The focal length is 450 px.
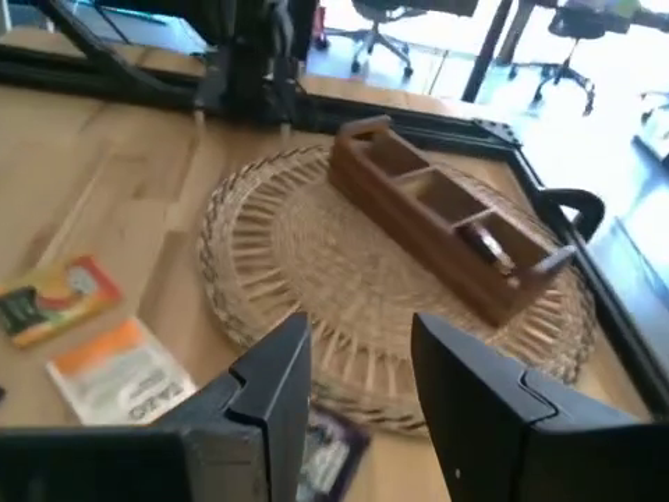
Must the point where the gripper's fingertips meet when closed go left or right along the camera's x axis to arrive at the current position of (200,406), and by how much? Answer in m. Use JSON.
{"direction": "left", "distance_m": 0.027}

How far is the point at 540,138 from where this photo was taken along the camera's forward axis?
9.303 ft

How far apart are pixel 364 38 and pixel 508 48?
1.073 metres

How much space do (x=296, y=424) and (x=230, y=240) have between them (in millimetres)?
340

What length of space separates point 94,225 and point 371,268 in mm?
250

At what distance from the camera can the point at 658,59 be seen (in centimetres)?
327.5

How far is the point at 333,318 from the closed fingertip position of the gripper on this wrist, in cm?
25.5

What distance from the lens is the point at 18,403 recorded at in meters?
0.272

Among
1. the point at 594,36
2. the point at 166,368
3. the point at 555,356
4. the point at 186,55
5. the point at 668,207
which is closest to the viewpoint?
the point at 166,368

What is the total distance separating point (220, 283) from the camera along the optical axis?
366 millimetres

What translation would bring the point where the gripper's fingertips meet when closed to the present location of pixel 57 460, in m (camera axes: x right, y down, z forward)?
(-0.030, -0.003, -0.076)

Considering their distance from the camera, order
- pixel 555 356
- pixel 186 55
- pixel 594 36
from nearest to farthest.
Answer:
pixel 555 356, pixel 186 55, pixel 594 36

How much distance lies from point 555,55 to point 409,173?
141.02 inches

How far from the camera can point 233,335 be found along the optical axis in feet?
1.084

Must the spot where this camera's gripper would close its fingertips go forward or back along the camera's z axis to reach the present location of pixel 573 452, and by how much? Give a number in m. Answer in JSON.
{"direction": "back", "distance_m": 0.059}

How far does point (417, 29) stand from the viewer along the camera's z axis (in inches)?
129.06

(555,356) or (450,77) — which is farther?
(450,77)

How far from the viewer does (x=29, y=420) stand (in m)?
0.266

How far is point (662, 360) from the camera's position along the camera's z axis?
379mm

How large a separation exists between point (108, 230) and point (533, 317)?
38.3 centimetres

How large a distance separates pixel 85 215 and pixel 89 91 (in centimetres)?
23.1

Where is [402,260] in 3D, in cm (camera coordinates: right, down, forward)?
(6.4, 0.9, 42.8)

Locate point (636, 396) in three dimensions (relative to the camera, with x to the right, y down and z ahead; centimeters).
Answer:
(24.4, 11.8, 36.6)

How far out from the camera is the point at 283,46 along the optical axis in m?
0.529

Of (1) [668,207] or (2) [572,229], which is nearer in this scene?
(2) [572,229]

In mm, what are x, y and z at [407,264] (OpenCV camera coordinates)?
(68, 12, 425)

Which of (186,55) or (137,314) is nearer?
(137,314)
